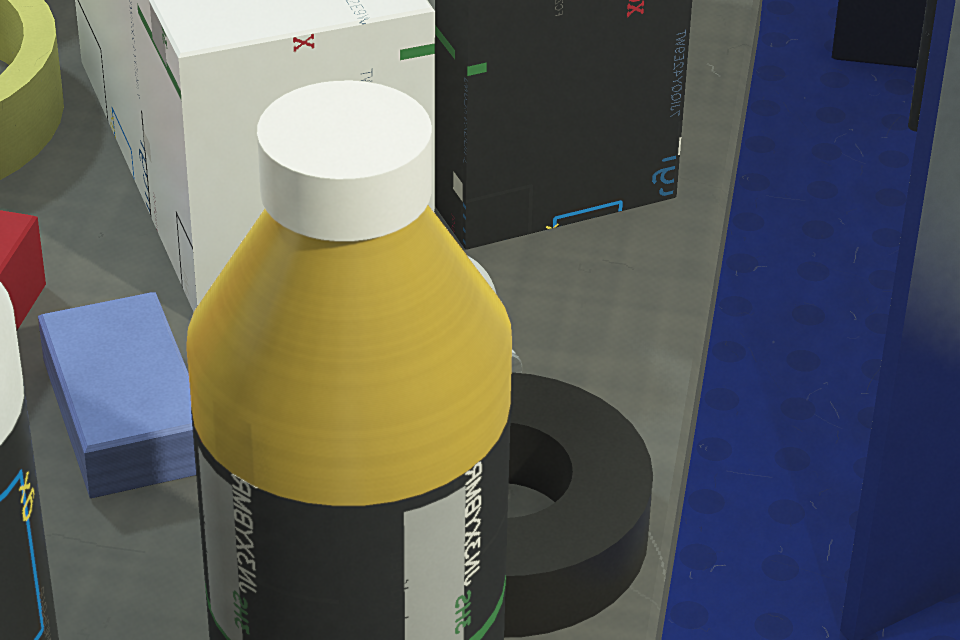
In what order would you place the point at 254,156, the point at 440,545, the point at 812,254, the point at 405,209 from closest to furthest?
the point at 405,209
the point at 440,545
the point at 254,156
the point at 812,254

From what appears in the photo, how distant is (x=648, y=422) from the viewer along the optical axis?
22.97 inches

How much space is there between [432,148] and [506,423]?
6.65 inches

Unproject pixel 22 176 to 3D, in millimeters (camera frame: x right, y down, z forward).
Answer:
(-126, -39, 660)

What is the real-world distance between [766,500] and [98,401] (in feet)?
4.07

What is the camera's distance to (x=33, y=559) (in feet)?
1.47

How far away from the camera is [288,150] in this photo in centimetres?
40.8

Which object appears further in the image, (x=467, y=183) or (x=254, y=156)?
(x=467, y=183)

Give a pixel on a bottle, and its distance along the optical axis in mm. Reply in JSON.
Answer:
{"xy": [351, 393], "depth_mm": 418}

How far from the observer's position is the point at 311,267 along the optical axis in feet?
1.36

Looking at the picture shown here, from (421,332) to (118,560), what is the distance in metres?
0.15

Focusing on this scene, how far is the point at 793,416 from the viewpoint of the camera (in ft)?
6.01

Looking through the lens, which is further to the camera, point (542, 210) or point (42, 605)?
point (542, 210)

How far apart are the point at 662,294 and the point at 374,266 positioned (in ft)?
0.71

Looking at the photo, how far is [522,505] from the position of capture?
560 millimetres

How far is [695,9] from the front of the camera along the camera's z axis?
733 millimetres

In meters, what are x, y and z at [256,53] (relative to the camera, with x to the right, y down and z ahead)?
(-0.053, -0.063, 0.567)

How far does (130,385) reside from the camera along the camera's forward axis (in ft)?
1.86
